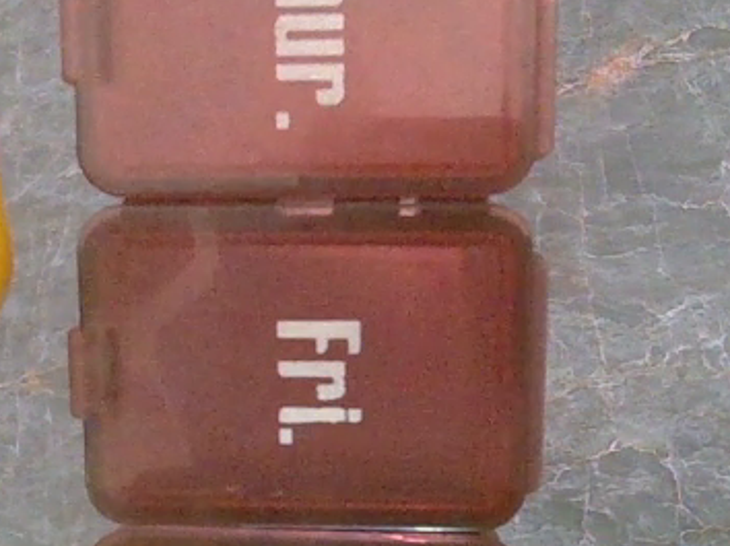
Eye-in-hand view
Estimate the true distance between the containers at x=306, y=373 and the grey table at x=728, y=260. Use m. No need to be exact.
0.21 m.
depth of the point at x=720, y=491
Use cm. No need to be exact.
22 cm.
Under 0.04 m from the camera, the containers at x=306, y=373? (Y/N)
N.
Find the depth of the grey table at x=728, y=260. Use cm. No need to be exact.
24 cm.
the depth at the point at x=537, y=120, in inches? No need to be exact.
3 in.
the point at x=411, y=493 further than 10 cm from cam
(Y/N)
N.
